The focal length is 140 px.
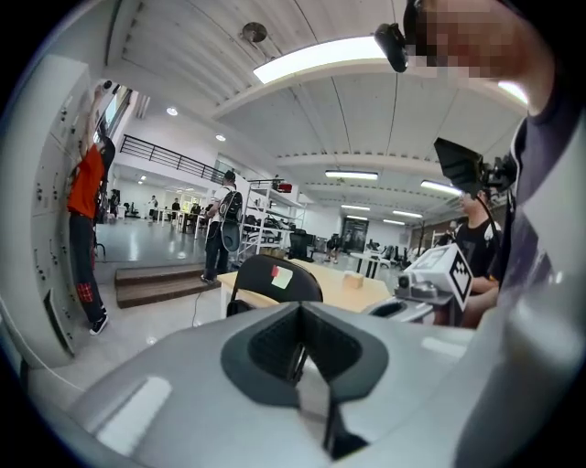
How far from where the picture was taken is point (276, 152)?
9.797 ft

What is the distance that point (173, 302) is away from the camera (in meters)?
1.243

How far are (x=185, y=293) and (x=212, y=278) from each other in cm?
44.7

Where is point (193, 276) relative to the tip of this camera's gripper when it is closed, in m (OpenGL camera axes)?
(-1.574, -0.591, -1.679)

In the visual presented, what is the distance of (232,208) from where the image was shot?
1.802 meters

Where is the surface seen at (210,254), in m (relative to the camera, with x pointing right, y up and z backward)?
(-1.206, -0.282, -1.754)

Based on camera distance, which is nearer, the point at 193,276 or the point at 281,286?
the point at 281,286

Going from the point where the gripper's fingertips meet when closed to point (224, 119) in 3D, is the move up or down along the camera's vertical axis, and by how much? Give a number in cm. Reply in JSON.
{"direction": "up", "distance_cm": 208.7}

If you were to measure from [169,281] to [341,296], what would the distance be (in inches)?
83.88

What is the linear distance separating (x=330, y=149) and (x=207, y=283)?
3281 millimetres

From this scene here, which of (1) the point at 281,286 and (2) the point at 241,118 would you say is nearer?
(1) the point at 281,286

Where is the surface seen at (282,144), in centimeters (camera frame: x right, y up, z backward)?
(-28.7, 192.0, -263.7)

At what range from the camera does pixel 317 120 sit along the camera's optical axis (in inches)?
70.08

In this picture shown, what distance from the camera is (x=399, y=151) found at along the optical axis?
1977 mm

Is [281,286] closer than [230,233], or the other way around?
[281,286]

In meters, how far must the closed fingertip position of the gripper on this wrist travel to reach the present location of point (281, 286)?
0.459

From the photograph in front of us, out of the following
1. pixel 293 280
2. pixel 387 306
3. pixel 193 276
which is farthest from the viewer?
pixel 193 276

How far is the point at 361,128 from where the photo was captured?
5.734 ft

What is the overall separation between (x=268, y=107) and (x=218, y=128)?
38.70 inches

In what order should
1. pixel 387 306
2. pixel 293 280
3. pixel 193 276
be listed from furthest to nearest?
pixel 193 276 → pixel 293 280 → pixel 387 306

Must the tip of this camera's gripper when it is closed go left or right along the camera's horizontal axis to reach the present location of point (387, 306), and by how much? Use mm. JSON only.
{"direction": "right", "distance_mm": 119}

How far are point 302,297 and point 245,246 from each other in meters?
2.508

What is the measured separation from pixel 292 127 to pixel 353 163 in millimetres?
1412

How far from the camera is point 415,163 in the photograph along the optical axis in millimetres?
2015

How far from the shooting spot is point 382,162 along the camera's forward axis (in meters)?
2.297

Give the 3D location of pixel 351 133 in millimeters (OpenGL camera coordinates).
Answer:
(932, 1710, -1944)

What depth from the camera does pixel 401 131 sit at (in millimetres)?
1503
